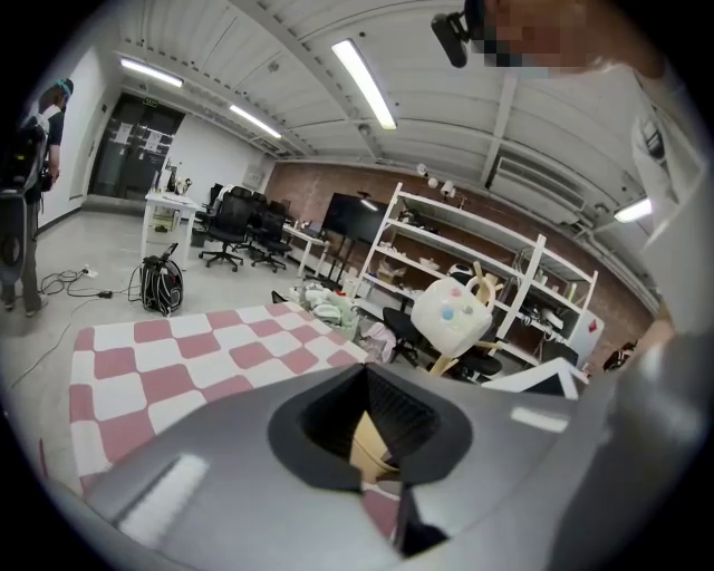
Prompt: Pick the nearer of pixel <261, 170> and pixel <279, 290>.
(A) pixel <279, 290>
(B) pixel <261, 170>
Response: A

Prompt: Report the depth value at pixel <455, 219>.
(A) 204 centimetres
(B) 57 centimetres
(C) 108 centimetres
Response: A

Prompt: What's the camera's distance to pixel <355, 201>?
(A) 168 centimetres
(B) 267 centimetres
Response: B

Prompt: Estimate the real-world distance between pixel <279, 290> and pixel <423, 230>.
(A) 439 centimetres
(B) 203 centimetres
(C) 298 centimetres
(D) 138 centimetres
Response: B

